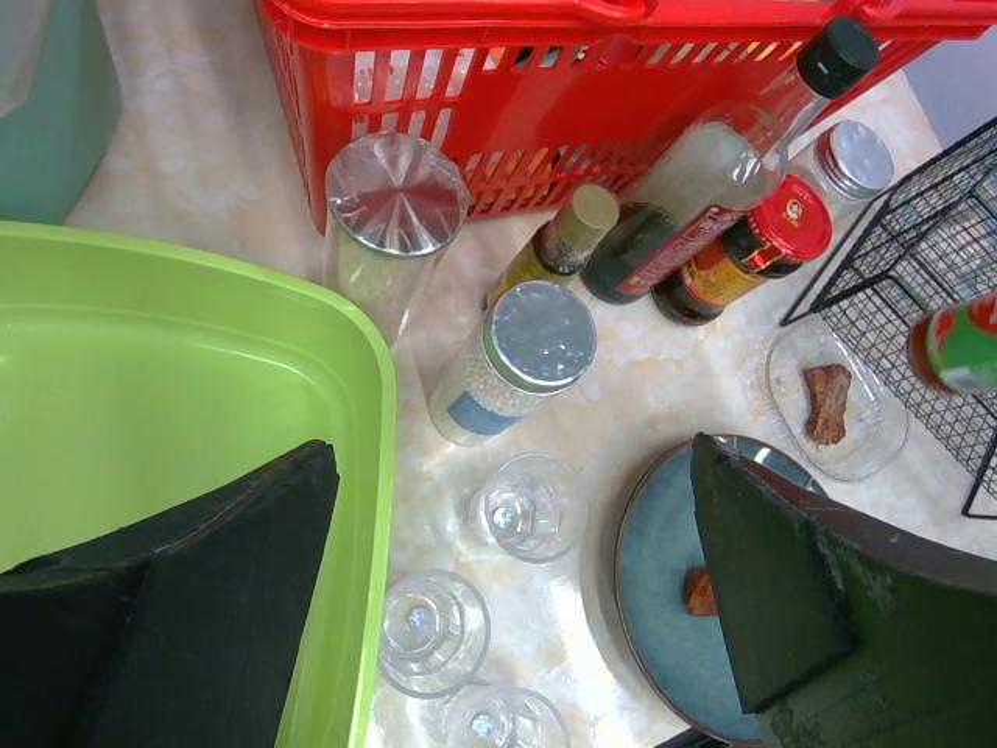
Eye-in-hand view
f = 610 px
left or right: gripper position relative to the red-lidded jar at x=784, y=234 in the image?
left

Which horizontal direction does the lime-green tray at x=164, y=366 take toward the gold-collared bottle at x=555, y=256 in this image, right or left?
right

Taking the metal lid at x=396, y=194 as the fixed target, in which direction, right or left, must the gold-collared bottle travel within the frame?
left

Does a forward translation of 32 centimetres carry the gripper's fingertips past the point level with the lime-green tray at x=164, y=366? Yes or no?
yes

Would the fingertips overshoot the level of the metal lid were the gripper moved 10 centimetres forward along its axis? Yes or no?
no

